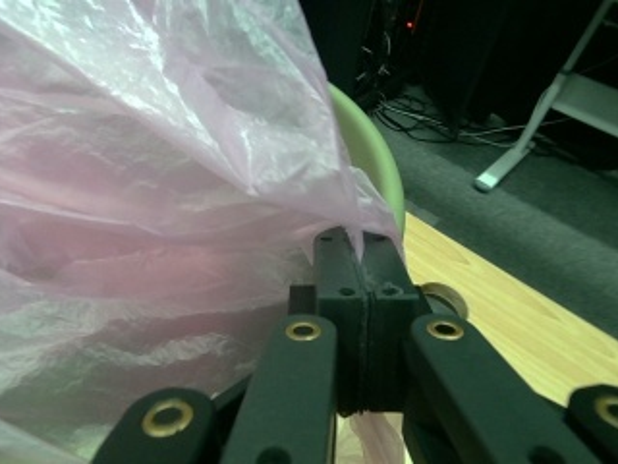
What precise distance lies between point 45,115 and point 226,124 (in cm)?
6.2

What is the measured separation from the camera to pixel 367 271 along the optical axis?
0.09m

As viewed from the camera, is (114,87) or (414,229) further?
(414,229)

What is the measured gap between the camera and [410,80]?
2049 mm

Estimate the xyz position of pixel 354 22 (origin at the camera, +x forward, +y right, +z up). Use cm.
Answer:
(143.8, 15.7, 72.2)

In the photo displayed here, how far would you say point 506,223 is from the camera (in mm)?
1511

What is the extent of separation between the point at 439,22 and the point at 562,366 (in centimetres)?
176.5

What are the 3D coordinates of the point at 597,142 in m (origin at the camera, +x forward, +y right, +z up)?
(1.781, 1.249, 0.388)

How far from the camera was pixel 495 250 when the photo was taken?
4.624 feet

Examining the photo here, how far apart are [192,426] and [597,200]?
2.04m

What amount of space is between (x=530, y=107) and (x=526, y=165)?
9.99 inches

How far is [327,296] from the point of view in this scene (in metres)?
0.08

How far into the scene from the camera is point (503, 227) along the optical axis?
149.7cm

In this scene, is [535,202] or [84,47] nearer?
[84,47]

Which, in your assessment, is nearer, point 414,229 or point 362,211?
point 362,211

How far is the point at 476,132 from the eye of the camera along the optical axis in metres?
1.88

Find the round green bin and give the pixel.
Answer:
(371, 153)

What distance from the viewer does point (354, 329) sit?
0.08 meters
